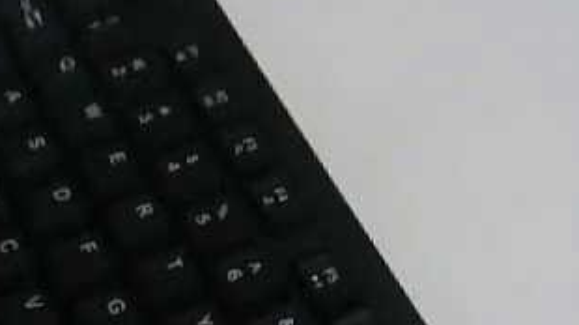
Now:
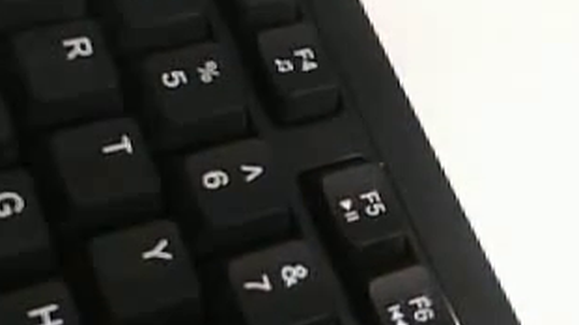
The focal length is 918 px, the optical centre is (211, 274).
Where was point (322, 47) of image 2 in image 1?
[291, 185]
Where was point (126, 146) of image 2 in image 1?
[179, 263]
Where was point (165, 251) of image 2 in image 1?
[209, 320]
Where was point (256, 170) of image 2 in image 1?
[258, 265]
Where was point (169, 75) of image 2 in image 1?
[199, 217]
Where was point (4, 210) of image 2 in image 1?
[115, 310]
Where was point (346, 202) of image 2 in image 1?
[314, 277]
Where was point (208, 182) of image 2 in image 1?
[230, 276]
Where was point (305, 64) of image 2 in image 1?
[281, 197]
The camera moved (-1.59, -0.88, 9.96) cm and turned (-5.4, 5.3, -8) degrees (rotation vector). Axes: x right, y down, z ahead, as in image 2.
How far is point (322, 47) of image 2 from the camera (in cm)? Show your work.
Same point in image 1: (291, 185)
Lens distortion: small
Corrected for the turn = (291, 185) rotated by (5.4, -5.3, 8) degrees = (224, 104)
Disparity in x = 224 - 322 = -98 px
Pixels from centre = 224 - 211 = 13 px
Depth = (focal length · move right - pixels from centre · move ahead) / disparity = (918 · (-1.59) - 13 · 9.96) / (-98) = (-1459.62 - 129.48) / (-98) = -1589.1 / (-98) = 16.2 cm
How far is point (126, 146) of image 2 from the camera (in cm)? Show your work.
Same point in image 1: (179, 263)
Lens distortion: small
Corrected for the turn = (179, 263) rotated by (5.4, -5.3, 8) degrees = (101, 166)
Disparity in x = 101 - 126 = -25 px
Pixels from centre = 101 - 211 = -110 px
Depth = (focal length · move right - pixels from centre · move ahead) / disparity = (918 · (-1.59) - (-110) · 9.96) / (-25) = (-1459.62 - (-1095.6)) / (-25) = -364.02 / (-25) = 14.6 cm
